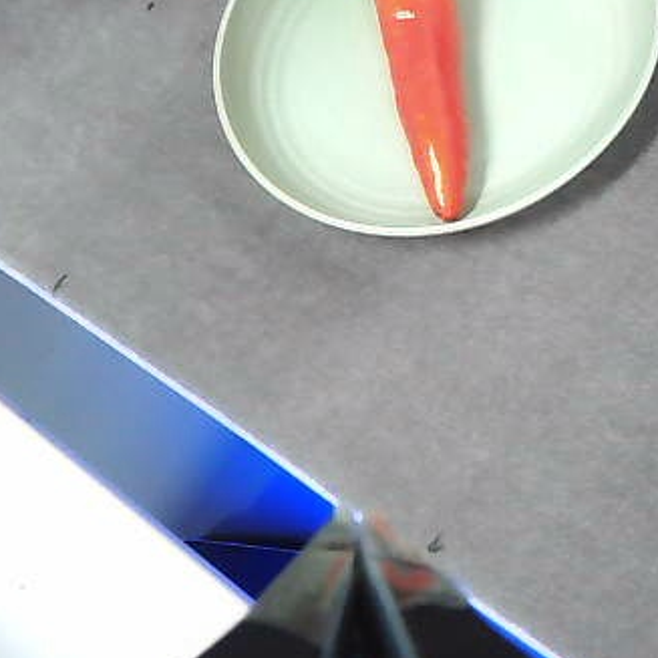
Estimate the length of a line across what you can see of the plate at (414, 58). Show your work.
True size ≈ 19.5 cm
Edges: (214, 58), (654, 58)
Apparent size = 654 - 214 = 440 px
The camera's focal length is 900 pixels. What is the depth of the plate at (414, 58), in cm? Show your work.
Distance from the camera = focal length * true size / apparent size = 900 * 19.5 / 440 = 39.9 cm
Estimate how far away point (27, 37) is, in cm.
48.5
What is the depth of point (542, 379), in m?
0.36
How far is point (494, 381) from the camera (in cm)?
36.7
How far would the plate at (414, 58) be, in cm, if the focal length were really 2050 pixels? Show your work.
Distance from the camera = focal length * true size / apparent size = 2050 * 19.5 / 440 = 90.9 cm
